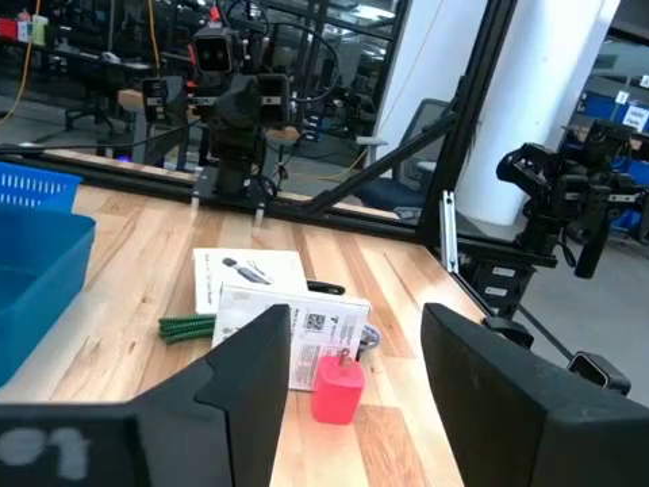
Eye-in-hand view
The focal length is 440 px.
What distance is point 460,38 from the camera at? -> 438 centimetres.
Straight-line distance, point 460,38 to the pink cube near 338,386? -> 479 centimetres.
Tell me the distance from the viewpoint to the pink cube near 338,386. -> 32 centimetres.
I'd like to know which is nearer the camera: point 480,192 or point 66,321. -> Point 66,321.
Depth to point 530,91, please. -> 429 centimetres.
